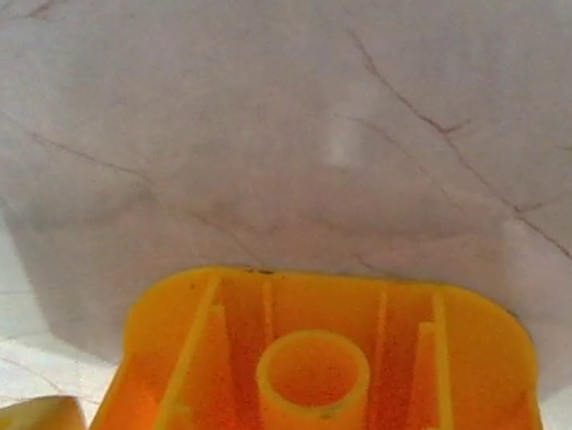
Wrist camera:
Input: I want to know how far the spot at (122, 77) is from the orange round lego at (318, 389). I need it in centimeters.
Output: 4.6 centimeters
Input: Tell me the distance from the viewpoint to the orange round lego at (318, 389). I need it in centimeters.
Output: 8.1 centimeters
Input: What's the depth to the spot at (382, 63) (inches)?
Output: 2.7 inches
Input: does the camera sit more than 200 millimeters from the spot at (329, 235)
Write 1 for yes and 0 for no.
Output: 0
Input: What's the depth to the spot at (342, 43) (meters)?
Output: 0.068 meters
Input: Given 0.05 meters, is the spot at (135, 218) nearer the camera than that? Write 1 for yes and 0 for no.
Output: 0
